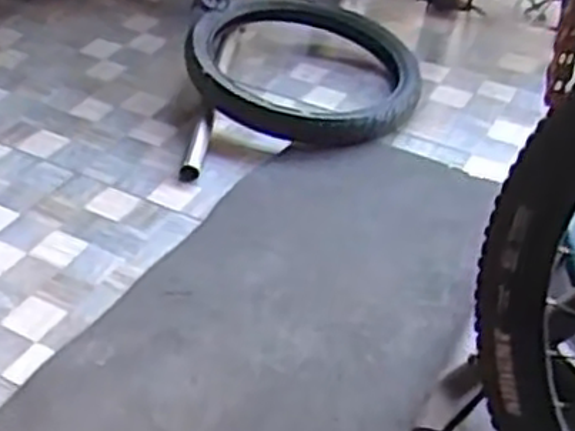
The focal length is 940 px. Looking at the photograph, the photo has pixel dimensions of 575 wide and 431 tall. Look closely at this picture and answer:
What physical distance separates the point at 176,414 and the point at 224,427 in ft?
0.203

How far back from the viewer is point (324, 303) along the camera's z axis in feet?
4.283

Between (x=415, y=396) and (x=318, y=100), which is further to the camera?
(x=318, y=100)

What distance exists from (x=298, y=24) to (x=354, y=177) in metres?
0.501

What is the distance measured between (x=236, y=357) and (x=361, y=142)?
1.715 feet

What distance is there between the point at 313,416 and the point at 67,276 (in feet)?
1.413

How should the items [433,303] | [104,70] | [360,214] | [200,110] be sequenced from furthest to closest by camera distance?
[104,70] → [200,110] → [360,214] → [433,303]

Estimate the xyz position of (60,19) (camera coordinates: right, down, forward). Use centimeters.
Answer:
(-51.9, -44.9, 209.7)

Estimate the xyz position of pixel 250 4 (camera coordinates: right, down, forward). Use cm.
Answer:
(-7.5, -42.5, 187.1)

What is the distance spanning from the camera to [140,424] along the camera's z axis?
3.775ft

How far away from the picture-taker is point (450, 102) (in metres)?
1.742

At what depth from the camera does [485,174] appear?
1.594 m

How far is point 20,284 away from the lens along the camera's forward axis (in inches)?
53.30

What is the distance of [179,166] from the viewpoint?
159.1 cm

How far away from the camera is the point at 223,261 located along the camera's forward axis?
1.370 m

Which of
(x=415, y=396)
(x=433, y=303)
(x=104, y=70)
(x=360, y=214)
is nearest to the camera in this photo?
(x=415, y=396)

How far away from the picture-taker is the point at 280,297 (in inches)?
51.89

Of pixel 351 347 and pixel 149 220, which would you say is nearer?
pixel 351 347

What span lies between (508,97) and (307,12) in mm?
448

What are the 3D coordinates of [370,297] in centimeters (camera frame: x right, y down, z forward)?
(11.3, 11.3, 130.4)

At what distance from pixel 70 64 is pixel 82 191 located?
0.468m

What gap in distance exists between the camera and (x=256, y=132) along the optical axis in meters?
1.626
